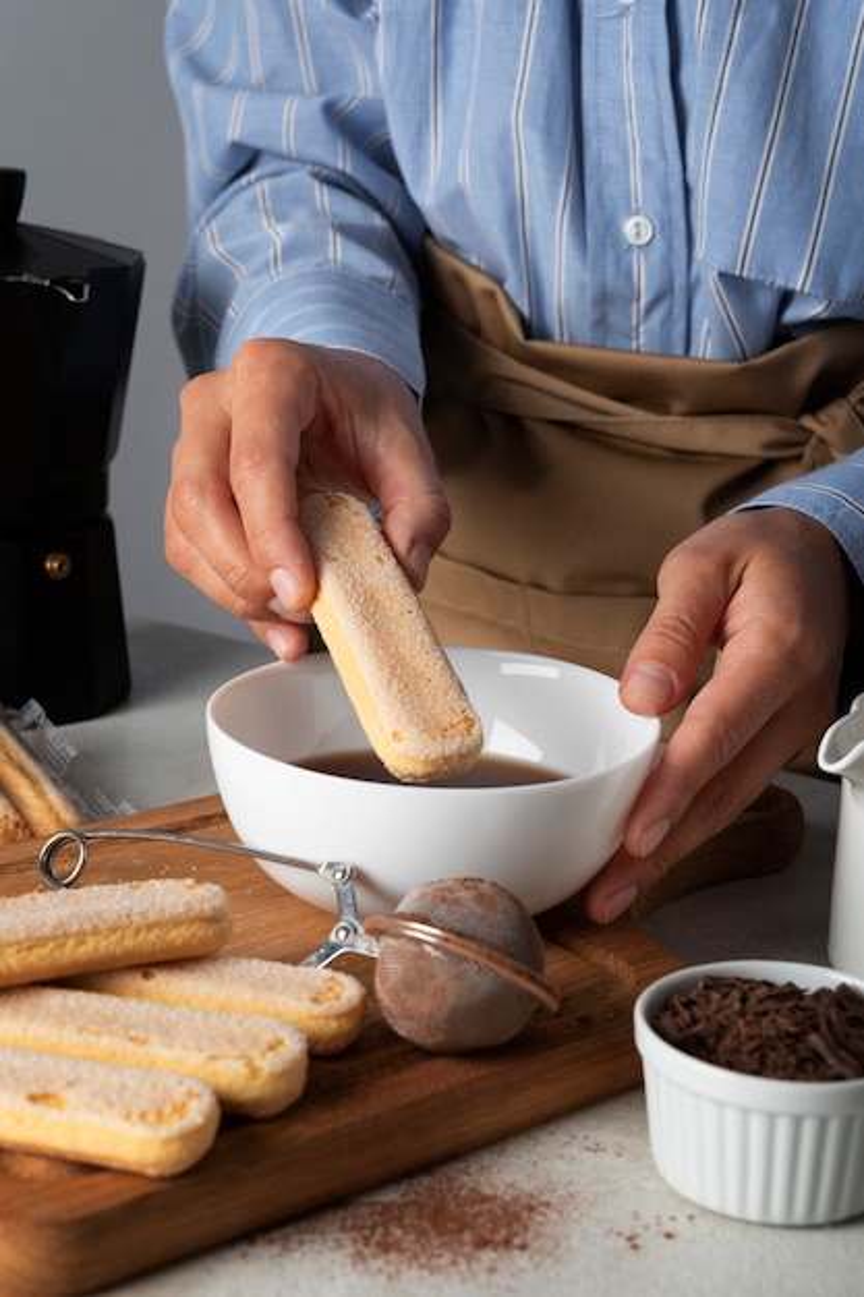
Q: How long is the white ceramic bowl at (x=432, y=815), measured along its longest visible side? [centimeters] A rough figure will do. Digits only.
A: 15
